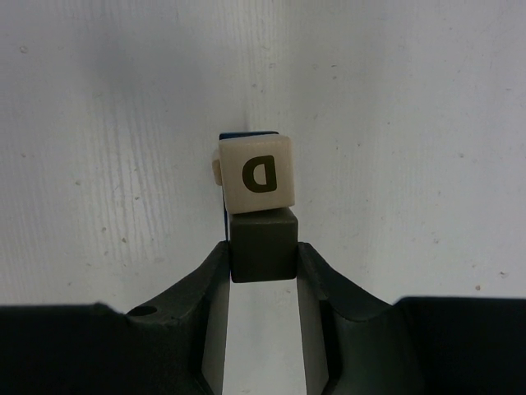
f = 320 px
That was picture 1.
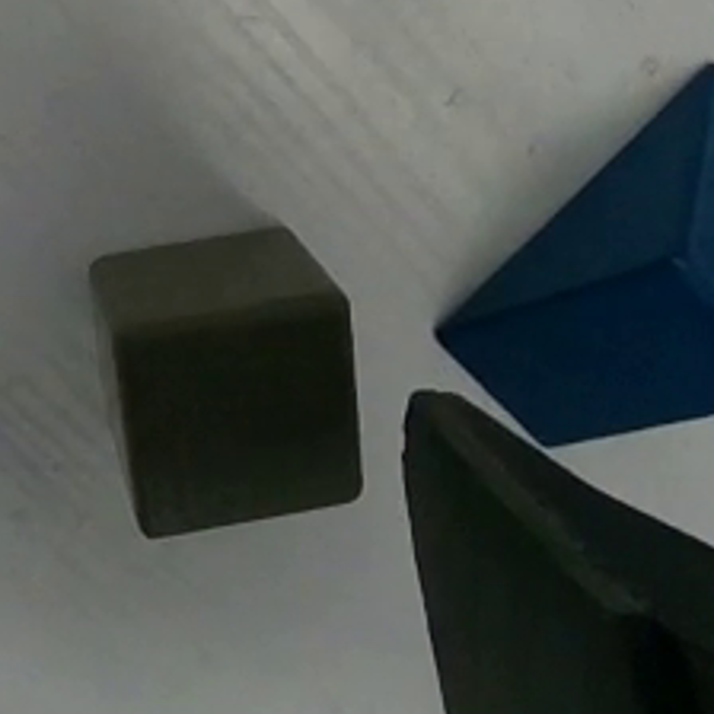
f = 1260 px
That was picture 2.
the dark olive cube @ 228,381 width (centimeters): 2.9
